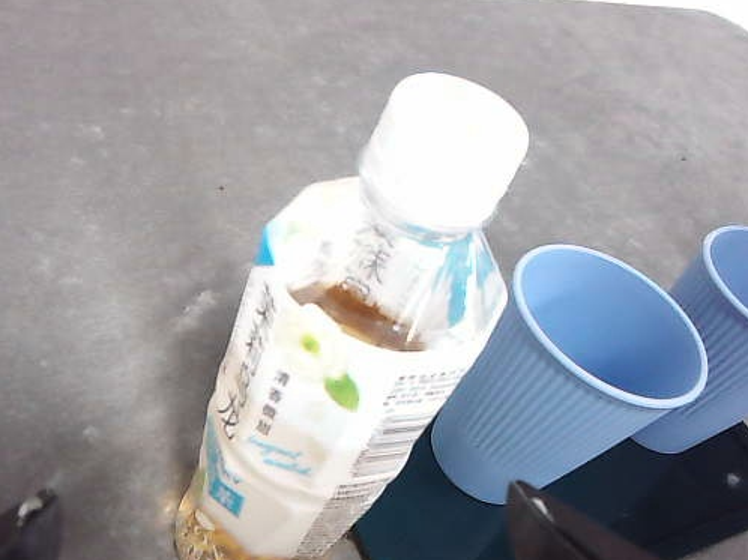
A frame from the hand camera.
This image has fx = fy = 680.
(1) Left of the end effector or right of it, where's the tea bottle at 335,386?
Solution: Right
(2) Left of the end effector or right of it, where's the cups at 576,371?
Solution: Right
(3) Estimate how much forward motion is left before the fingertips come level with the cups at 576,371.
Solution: 0.123 m
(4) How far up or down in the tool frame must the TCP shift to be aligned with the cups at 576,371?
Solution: Down 0.025 m
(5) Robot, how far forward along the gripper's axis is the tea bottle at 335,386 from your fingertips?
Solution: 0.043 m
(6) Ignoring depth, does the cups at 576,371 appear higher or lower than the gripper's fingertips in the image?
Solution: Higher
